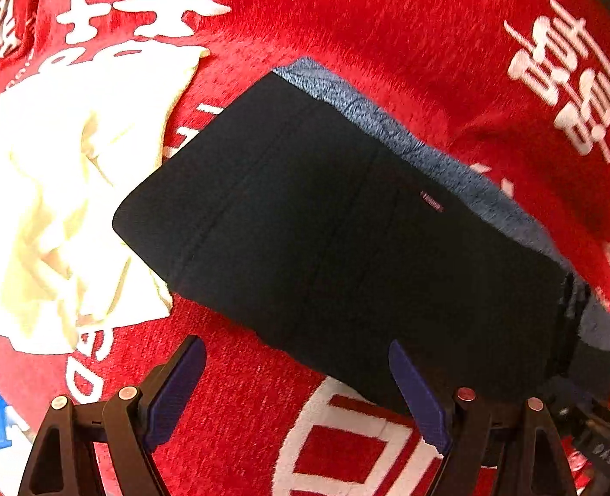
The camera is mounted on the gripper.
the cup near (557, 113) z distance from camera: cup not found
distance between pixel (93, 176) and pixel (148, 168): 4.4 cm
